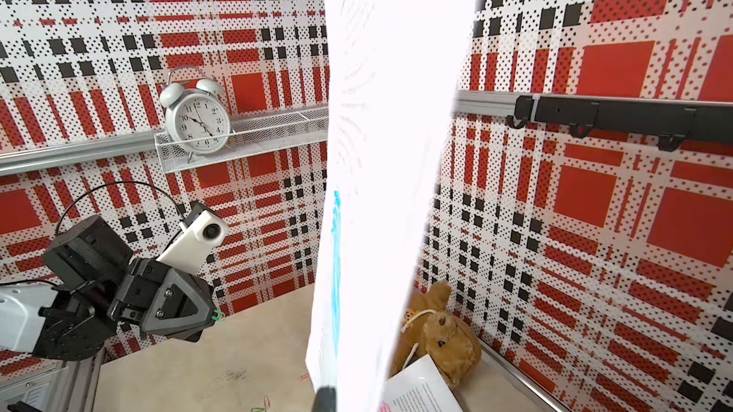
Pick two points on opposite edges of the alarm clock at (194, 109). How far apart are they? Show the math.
True size: about 10.4 cm
Edges: (165, 115), (222, 104)
Apparent size = sqrt((222 - 165)^2 + (115 - 104)^2) = 58 px
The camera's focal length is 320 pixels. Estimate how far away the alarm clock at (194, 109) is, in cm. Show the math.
Distance from the camera = focal length * true size / apparent size = 320 * 10.4 / 58 = 57.4 cm
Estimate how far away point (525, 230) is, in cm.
53.9
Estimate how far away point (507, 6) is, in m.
0.455
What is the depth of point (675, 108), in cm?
30.9
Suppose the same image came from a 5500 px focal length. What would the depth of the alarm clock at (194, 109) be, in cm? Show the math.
Distance from the camera = focal length * true size / apparent size = 5500 * 10.4 / 58 = 986.2 cm
